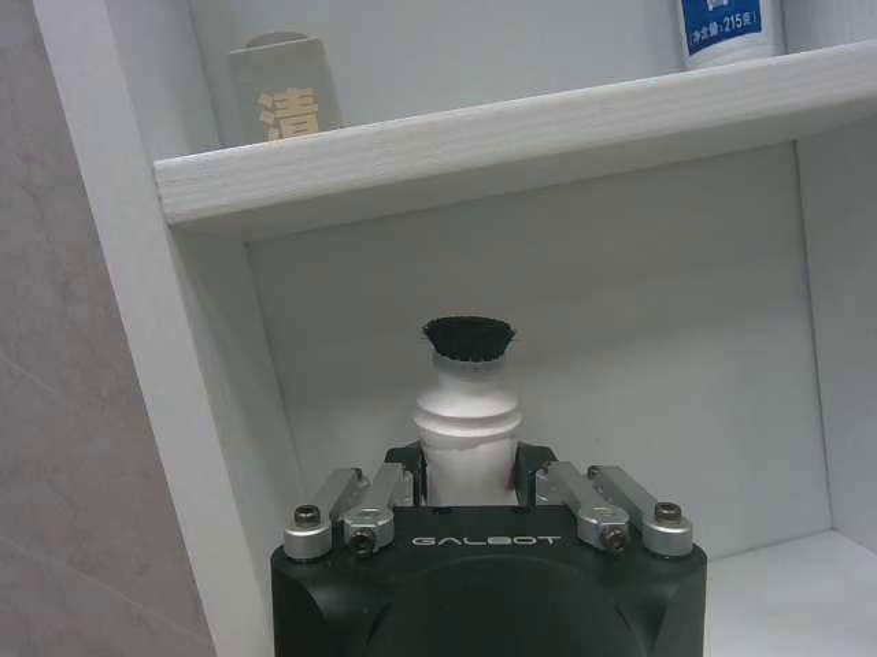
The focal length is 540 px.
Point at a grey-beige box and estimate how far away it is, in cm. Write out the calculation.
Position in the image: (284, 85)
Edges: (235, 93), (331, 76)
Apparent size = sqrt((331 - 235)^2 + (93 - 76)^2) = 97 px
True size ≈ 3.2 cm
Depth = focal length * true size / apparent size = 540 * 3.2 / 97 = 17.8 cm
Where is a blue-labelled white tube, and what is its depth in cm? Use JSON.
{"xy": [729, 30], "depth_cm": 21.9}
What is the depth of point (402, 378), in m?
0.242
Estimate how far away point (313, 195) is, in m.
0.149
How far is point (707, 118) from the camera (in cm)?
16.0
